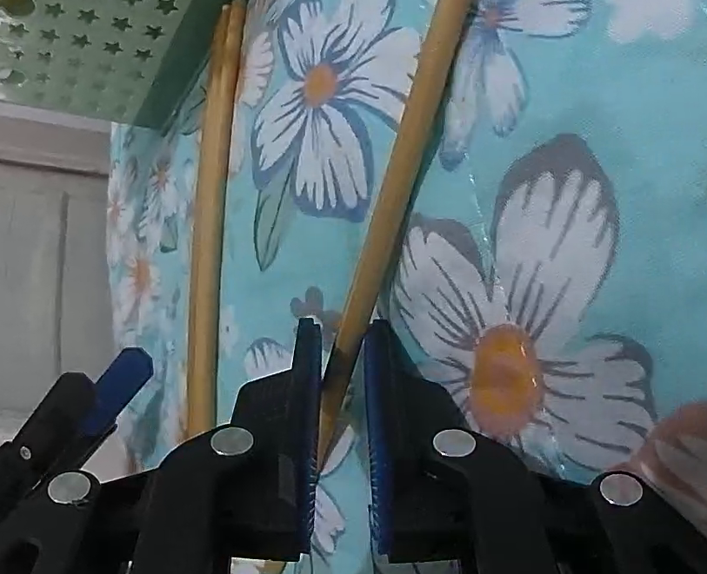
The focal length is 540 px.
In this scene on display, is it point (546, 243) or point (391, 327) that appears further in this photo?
point (391, 327)

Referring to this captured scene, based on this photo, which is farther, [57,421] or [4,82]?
[4,82]

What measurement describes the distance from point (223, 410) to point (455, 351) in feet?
0.361

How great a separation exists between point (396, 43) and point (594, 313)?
2.84 inches

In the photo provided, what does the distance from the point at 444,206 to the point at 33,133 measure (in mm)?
1656

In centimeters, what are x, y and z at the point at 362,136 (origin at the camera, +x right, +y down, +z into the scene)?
(0.2, -3.3, 11.6)

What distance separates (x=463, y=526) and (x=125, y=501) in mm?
49

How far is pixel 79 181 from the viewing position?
160.2 cm

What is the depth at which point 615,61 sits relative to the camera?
64 millimetres

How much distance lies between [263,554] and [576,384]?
0.167 feet

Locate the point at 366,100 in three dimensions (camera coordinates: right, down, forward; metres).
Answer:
(0.003, -0.042, 0.115)

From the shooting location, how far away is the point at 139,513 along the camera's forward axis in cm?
7.0

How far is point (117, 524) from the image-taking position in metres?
0.067

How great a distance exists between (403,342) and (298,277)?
0.142 ft

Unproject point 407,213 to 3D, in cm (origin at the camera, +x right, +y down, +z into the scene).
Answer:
(1.0, -1.4, 10.3)

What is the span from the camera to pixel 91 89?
0.243 meters

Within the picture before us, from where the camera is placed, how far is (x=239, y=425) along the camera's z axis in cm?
9.1

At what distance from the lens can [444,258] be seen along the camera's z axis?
0.095 m

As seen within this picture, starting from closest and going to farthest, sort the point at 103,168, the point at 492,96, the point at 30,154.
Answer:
the point at 492,96 < the point at 30,154 < the point at 103,168

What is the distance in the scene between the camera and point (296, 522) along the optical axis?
0.070m

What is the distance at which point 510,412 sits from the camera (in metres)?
0.082

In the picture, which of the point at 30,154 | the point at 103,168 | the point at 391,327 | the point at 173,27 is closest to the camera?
the point at 391,327

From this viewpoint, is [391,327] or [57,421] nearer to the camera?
[391,327]
